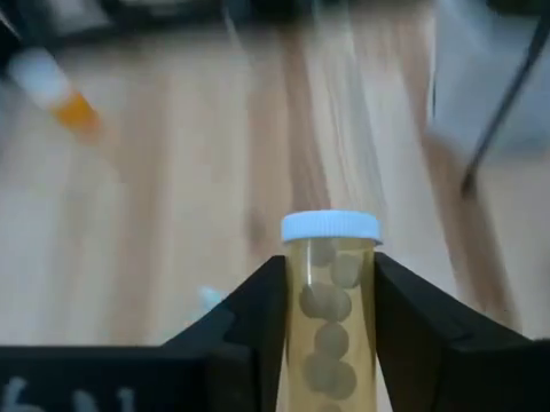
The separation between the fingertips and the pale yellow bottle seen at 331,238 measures 2.0 cm.
